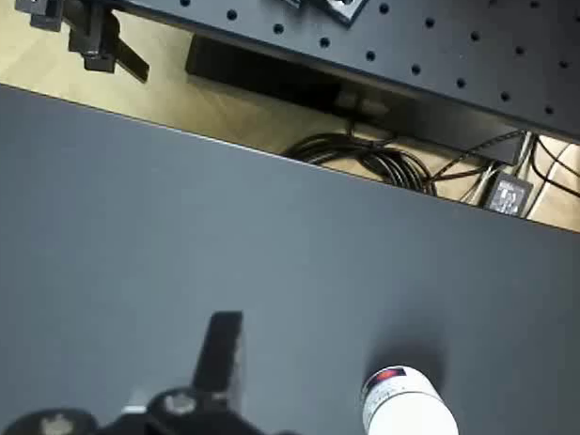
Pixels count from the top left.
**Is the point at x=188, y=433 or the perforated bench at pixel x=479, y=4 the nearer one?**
The point at x=188, y=433, I think.

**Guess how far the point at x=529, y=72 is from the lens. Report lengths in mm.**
Roughly 447 mm.

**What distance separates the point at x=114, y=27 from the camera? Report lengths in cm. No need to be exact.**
I'd estimate 51 cm.

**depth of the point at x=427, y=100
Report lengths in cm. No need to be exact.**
I'd say 47 cm.

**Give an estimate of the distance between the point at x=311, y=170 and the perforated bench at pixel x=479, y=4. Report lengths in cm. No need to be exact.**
Estimated: 15 cm.

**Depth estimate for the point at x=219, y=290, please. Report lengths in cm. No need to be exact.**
The point at x=219, y=290 sits about 49 cm away.

